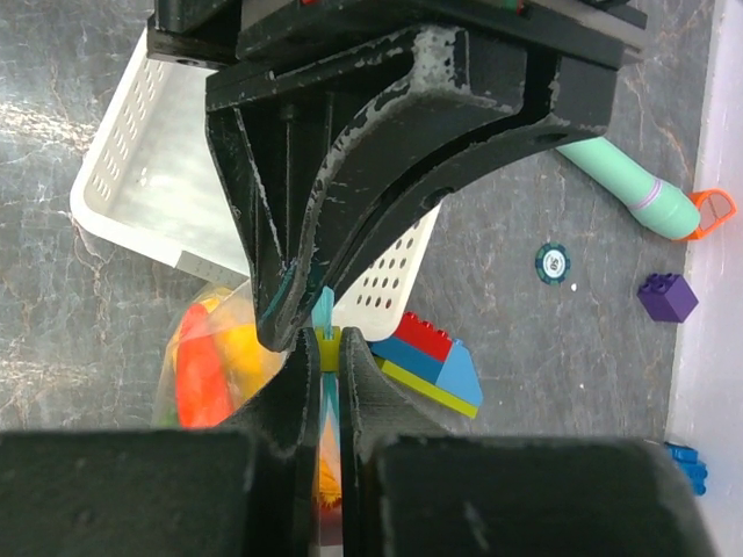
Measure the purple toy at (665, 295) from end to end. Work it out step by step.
Real size: about 5.4 cm
Endpoints: (652, 274), (682, 322)
Apparent size = sqrt((682 - 652)^2 + (322 - 274)^2) = 57 px
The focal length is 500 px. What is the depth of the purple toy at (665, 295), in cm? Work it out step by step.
Depth = focal length * real size / apparent size = 500 * 5.4 / 57 = 47.4 cm
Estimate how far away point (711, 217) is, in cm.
51.2
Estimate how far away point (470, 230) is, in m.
0.448
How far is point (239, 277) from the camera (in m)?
0.300
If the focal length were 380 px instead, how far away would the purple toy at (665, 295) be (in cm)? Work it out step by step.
Depth = focal length * real size / apparent size = 380 * 5.4 / 57 = 36.0 cm
